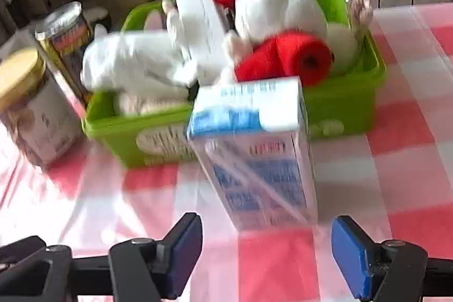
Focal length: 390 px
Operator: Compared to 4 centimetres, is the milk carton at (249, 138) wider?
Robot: yes
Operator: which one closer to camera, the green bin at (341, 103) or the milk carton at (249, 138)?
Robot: milk carton
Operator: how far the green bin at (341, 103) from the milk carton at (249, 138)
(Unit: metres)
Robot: 0.108
